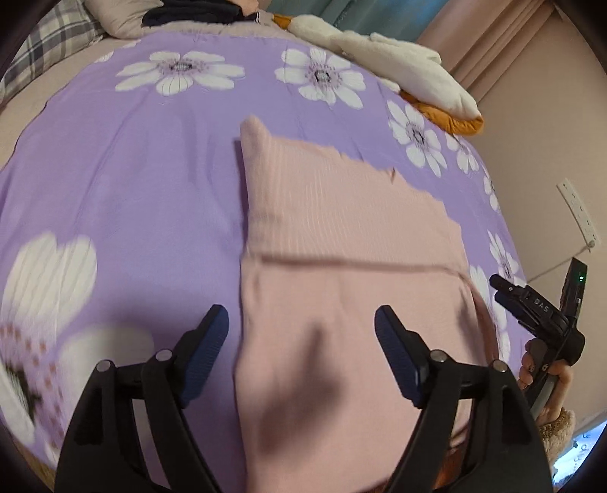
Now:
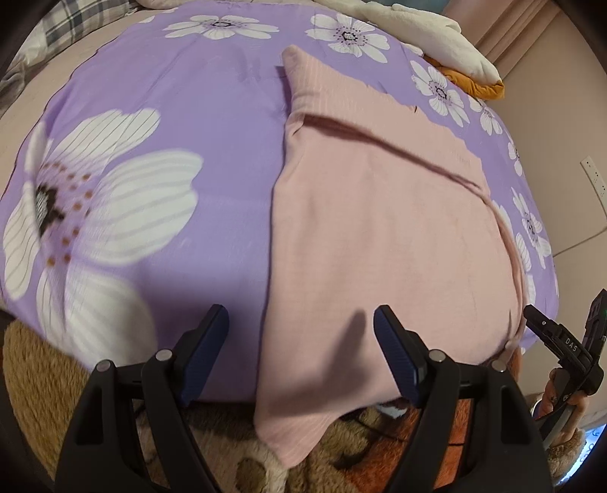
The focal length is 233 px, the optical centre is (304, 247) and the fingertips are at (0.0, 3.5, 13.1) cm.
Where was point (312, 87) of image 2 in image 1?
[272, 205]
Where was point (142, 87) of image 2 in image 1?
[79, 189]
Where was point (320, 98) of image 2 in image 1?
[281, 227]
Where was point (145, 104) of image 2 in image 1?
[79, 229]
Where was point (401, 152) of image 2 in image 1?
[377, 265]
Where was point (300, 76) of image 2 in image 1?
[259, 180]
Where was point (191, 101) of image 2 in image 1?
[129, 225]
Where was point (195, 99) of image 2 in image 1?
[133, 221]
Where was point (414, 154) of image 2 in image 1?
[392, 262]
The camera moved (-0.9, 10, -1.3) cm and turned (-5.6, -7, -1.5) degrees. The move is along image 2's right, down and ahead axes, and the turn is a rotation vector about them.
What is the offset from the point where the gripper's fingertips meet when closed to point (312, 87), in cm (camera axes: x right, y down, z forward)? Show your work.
Match in image 1: (272, 205)
Lens distortion: too large to triangulate
Estimated depth ≈ 18.0 cm
Right of the camera ≈ 0.7 cm
Down from the camera ≈ -15.0 cm
Offset = (right, down, depth) − fingertips = (0.7, -15.0, 18.0) − (0.0, 3.5, 13.1) = (0.7, -18.5, 4.9) cm
If I closed now, would that point be between the fingertips? no
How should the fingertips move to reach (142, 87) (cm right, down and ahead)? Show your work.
Match in image 1: (79, 189)
Lens distortion: too large to triangulate
Estimated depth ≈ 15.0 cm
Right of the camera ≈ -16.6 cm
Down from the camera ≈ -16.3 cm
Offset = (right, down, depth) − fingertips = (-16.6, -16.3, 15.0) − (0.0, 3.5, 13.1) = (-16.6, -19.8, 1.9) cm
If I closed now, would that point be between the fingertips? no
